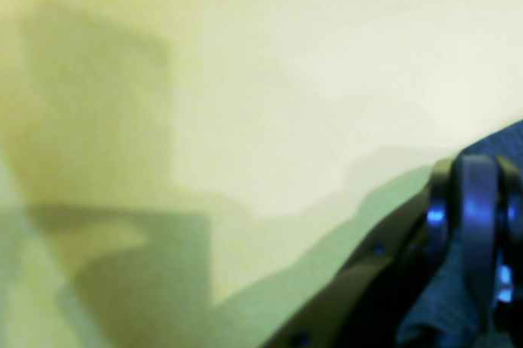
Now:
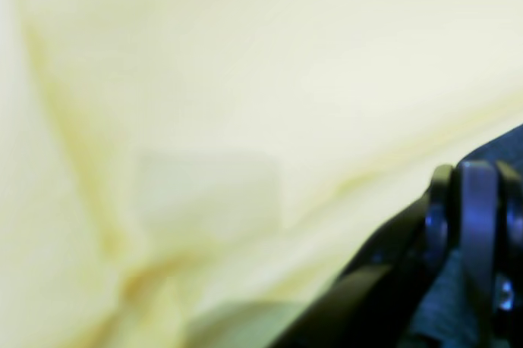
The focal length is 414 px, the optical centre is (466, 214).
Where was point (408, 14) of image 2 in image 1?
out of view
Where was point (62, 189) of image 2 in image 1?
out of view
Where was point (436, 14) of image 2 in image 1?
out of view
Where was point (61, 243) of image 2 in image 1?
out of view
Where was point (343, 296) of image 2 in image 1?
on the gripper
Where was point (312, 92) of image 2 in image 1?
out of view
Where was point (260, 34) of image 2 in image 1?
out of view
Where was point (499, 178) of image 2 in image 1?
on the gripper
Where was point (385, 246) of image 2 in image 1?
on the gripper
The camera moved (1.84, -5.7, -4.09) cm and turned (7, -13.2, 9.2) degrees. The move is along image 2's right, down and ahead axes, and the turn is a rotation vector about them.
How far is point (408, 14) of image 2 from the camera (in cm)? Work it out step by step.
Same point in image 1: out of view, so can't triangulate
Depth ≈ 19.7 cm
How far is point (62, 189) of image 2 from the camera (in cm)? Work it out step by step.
Same point in image 1: out of view, so can't triangulate
Depth ≈ 14.6 cm
